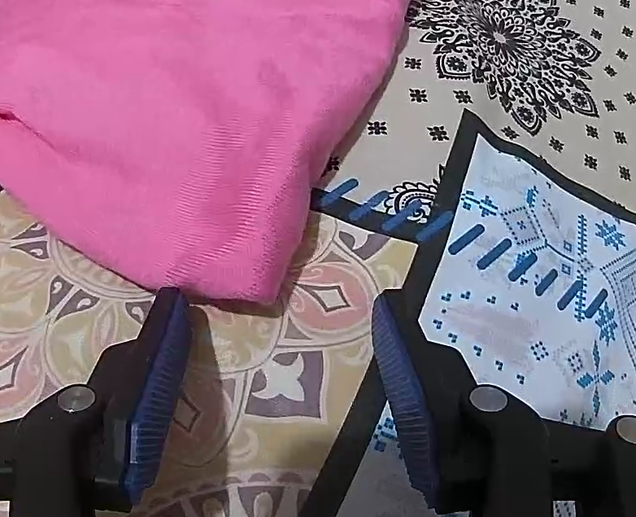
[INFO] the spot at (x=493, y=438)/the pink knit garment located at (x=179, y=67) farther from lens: the pink knit garment located at (x=179, y=67)
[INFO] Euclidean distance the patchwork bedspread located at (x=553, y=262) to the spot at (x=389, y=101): 78mm
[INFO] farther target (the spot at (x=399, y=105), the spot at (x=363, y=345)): the spot at (x=399, y=105)
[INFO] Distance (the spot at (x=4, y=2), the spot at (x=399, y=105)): 249mm
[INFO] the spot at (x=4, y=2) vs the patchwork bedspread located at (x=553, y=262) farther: the spot at (x=4, y=2)
